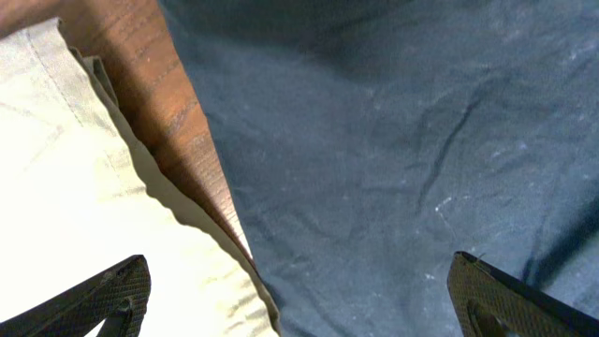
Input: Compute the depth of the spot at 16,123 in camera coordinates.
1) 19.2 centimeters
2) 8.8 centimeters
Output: 1
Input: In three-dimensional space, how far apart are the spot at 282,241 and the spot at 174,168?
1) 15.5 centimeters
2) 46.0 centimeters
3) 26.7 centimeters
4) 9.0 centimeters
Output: 4
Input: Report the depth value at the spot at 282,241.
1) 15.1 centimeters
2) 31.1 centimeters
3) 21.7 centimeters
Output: 3
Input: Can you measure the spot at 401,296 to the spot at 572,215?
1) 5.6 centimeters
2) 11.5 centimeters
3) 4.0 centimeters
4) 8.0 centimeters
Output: 2
